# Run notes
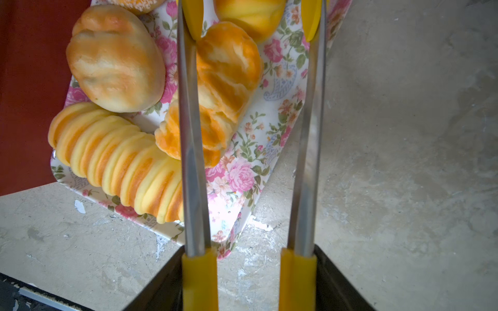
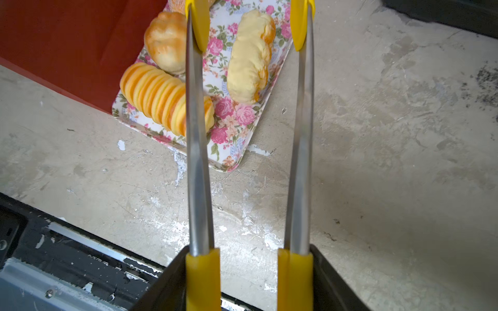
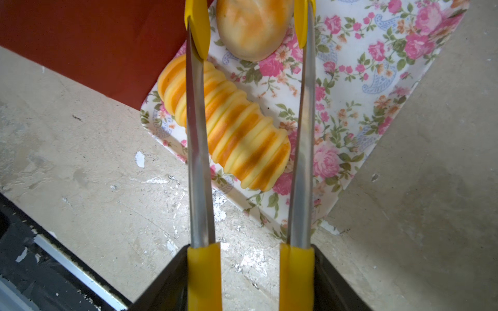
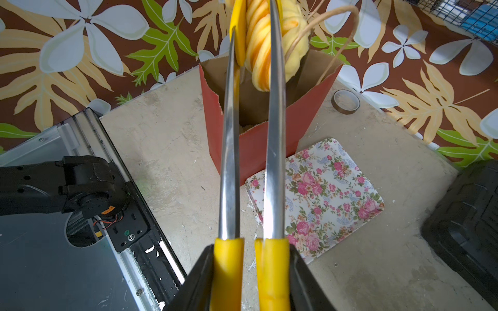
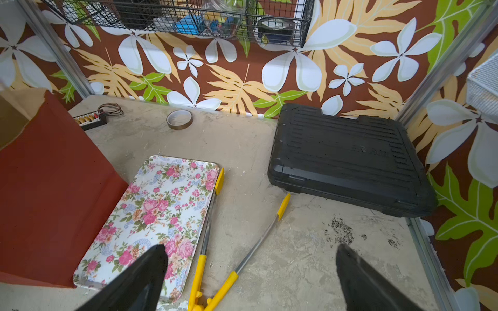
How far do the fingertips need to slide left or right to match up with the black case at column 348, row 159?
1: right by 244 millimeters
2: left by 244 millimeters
1
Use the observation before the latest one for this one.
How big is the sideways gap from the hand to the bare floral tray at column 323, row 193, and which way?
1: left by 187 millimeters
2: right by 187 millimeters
2
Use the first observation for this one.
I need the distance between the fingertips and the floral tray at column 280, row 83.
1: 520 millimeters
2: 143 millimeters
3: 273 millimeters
2
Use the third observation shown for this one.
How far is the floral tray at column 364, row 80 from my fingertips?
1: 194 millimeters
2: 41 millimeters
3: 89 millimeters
1
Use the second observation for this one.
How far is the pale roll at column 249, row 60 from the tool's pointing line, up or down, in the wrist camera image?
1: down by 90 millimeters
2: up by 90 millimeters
2
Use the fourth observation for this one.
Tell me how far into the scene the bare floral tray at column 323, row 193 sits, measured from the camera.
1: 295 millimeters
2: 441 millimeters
2
